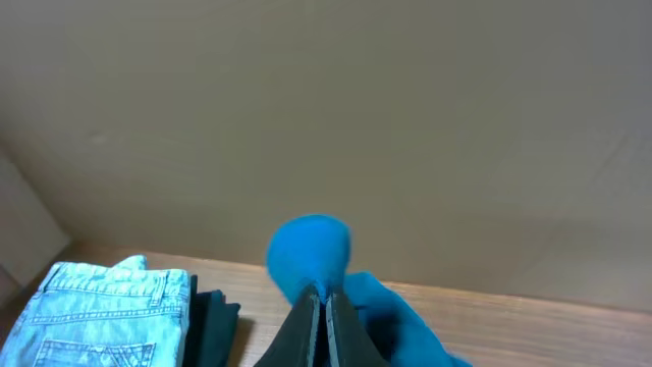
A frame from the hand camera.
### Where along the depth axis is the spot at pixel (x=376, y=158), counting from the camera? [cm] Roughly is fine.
That's 41cm.

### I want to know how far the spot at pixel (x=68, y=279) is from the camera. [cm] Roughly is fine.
44cm or so.

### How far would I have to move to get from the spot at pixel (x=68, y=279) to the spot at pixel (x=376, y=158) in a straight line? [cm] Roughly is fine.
Approximately 44cm.

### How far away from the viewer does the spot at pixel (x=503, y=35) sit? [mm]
302mm.

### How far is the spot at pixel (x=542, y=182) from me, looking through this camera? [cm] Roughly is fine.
Close to 40cm.

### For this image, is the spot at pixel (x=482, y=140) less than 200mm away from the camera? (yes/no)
no

